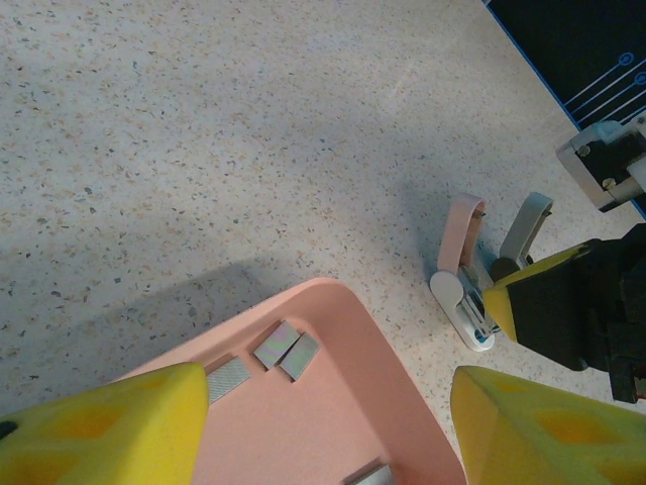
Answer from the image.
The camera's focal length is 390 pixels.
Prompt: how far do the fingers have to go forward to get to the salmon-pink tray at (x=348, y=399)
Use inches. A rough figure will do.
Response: 3 inches.

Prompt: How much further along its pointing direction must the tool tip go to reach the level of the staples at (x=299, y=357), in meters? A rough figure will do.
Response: 0.09 meters.

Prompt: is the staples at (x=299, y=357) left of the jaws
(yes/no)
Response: Yes.

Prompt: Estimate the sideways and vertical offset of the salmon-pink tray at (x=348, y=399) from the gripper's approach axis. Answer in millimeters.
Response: Right: 12 millimeters, down: 106 millimeters.

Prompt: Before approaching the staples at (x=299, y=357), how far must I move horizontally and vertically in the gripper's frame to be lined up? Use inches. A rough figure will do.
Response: Left: 1 inch, down: 3 inches.

